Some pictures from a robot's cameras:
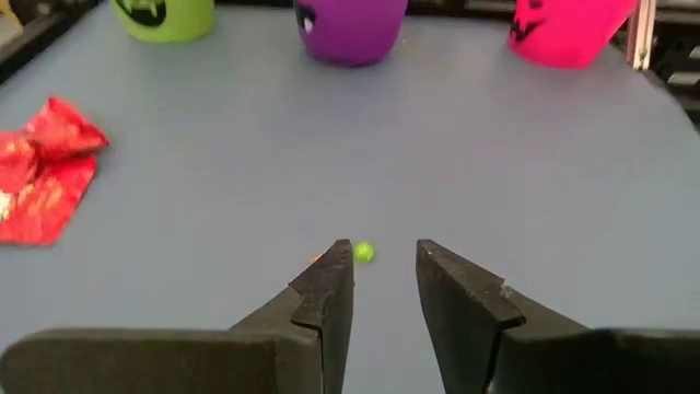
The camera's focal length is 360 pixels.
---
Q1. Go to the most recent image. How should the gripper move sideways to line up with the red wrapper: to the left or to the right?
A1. Left

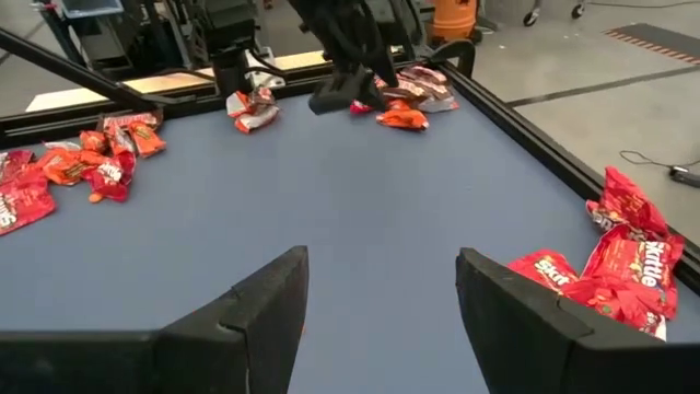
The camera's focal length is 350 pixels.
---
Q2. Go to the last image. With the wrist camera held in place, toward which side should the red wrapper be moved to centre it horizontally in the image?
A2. Left

